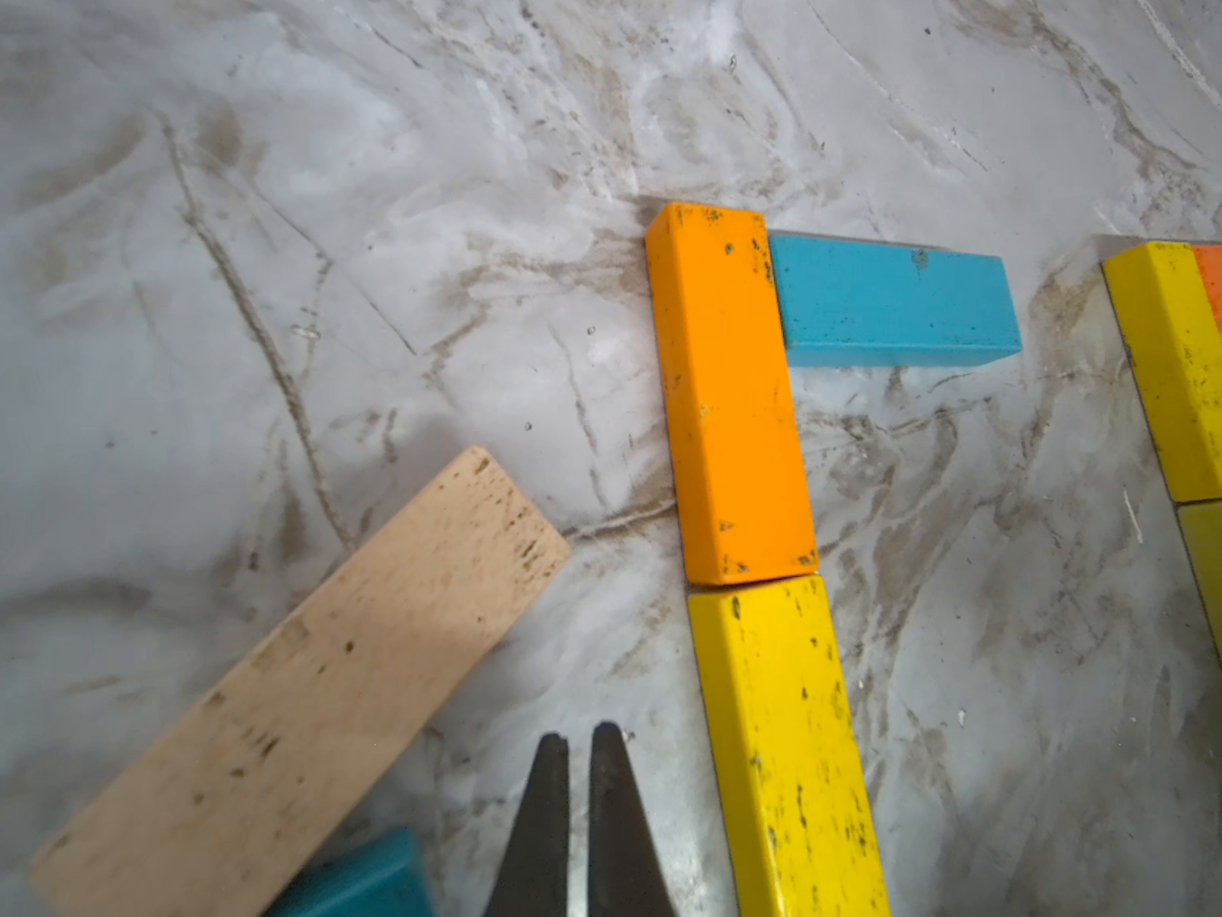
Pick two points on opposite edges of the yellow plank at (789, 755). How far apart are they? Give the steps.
Actual size ≈ 3.2 cm
Edges: (715, 768), (856, 744)
Size in the image = √((856 − 715)² + (768 − 744)²) = 143 px
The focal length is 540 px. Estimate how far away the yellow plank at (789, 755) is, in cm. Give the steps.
Distance = focal length × actual size / size in the image = 540 × 3.2 / 143 = 12.1 cm
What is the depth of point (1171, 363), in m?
0.196
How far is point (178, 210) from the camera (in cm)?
10.9
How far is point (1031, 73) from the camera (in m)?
0.221
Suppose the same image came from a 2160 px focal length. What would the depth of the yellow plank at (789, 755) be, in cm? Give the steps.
Distance = focal length × actual size / size in the image = 2160 × 3.2 / 143 = 48.3 cm
